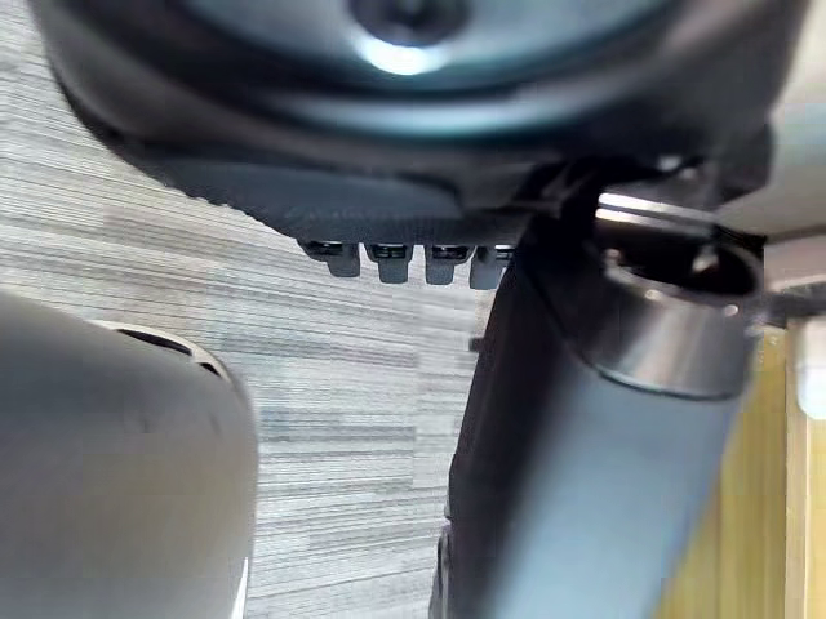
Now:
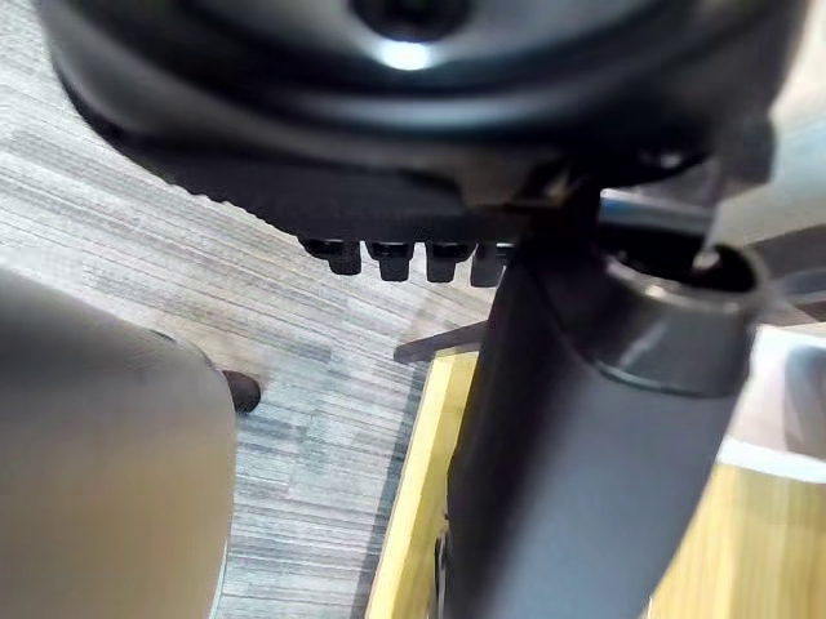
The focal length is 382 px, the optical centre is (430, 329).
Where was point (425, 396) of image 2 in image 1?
hidden
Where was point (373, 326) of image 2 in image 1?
[455, 331]
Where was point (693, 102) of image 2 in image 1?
on the gripper
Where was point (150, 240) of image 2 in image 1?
[262, 303]
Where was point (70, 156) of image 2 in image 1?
[167, 241]
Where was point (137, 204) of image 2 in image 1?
[241, 272]
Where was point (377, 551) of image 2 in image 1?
hidden
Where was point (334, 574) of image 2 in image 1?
hidden
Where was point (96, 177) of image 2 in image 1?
[197, 255]
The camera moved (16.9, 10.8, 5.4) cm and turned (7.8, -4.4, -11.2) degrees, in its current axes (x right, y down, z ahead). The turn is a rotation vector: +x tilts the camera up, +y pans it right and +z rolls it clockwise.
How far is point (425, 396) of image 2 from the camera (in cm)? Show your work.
Match in image 1: hidden, so can't triangulate
Depth ≈ 51.5 cm
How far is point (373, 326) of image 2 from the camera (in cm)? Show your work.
Match in image 1: (455, 331)
Lens distortion: small
Without the rotation = (455, 331) rotated by (-7.8, 4.4, 11.2) degrees = (479, 391)
Parallax in x = 479 - 373 = 106 px
Pixels from centre = 479 - 430 = 49 px
Depth = (focal length · move right - pixels from centre · move ahead) / parallax = (382 · 16.9 - 49 · 5.4) / 106 = (6455.8 - 264.6) / 106 = 6191.2 / 106 = 58.4 cm
